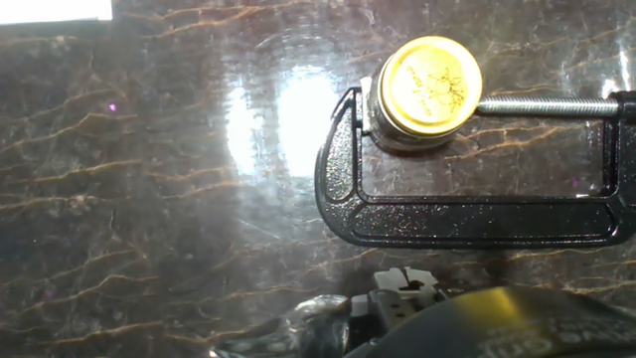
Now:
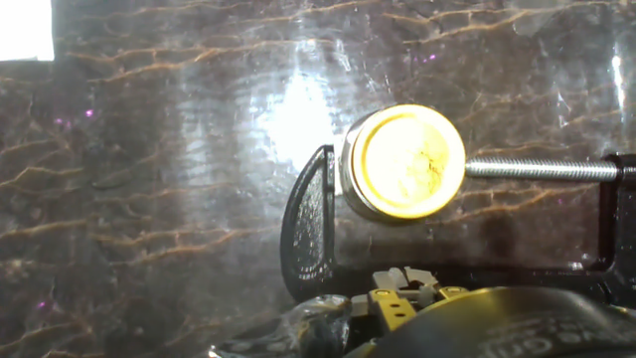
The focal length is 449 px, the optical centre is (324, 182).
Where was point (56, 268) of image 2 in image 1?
[115, 203]
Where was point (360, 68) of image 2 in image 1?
[383, 21]
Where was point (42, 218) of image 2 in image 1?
[102, 158]
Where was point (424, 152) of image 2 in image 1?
[445, 77]
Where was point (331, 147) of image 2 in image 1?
[359, 88]
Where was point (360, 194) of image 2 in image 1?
[387, 115]
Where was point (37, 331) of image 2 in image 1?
[97, 259]
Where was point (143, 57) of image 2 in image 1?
[190, 15]
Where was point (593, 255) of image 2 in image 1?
[599, 184]
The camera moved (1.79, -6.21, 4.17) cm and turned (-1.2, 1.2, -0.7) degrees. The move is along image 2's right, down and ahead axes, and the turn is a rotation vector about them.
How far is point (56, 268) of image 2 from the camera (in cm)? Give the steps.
Match in image 1: (115, 203)
Lens distortion: small
Corrected for the turn = (115, 203) rotated by (1.2, -1.2, 0.7) degrees = (103, 191)
Shift in y = 191 - 268 = -77 px
Pixels from centre = 191 - 182 = 9 px
Depth = (focal length * move down - pixels from centre * move ahead) / shift = (449 * (-6.21) - 9 * 4.17) / (-77) = (-2788.29 - 37.53) / (-77) = -2825.82 / (-77) = 36.7 cm
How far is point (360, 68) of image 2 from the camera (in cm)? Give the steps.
Match in image 1: (383, 21)
Lens distortion: small
Corrected for the turn = (383, 21) rotated by (1.2, -1.2, 0.7) degrees = (376, 11)
Shift in y = 11 - 68 = -57 px
Pixels from centre = 11 - 182 = -171 px
Depth = (focal length * move down - pixels from centre * move ahead) / shift = (449 * (-6.21) - (-171) * 4.17) / (-57) = (-2788.29 - (-713.07)) / (-57) = -2075.22 / (-57) = 36.4 cm
